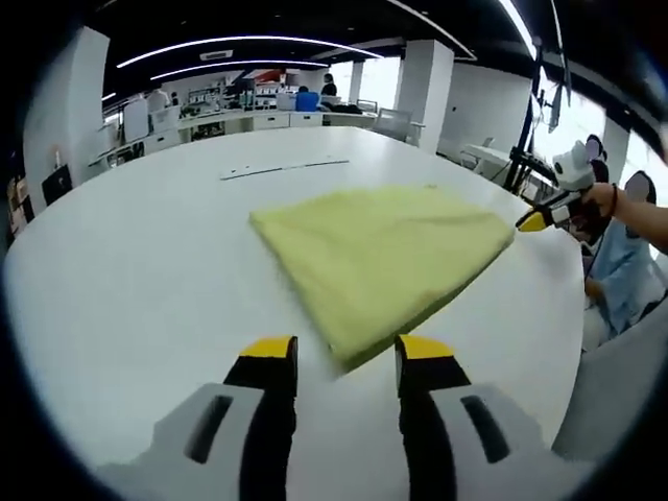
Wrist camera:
Operator: Looking at this photo, what's the depth of the folded yellow garment near (381,251)?
Robot: 22.5 centimeters.
Operator: Please report the distance between the lens and the thin pale strip near (281,168).
Robot: 40.7 centimeters.
Operator: I need to know if the point at (300,311) is closer than 10 centimeters to the camera. Write 1 for yes and 0 for no.
Robot: 0
Operator: How far does the point at (309,228) lie from the point of view of this shot?
Robot: 24.0 centimeters.
Operator: Looking at this photo, is the point at (514,133) or the point at (518,306) farther from where the picture was taken?
Robot: The point at (514,133).
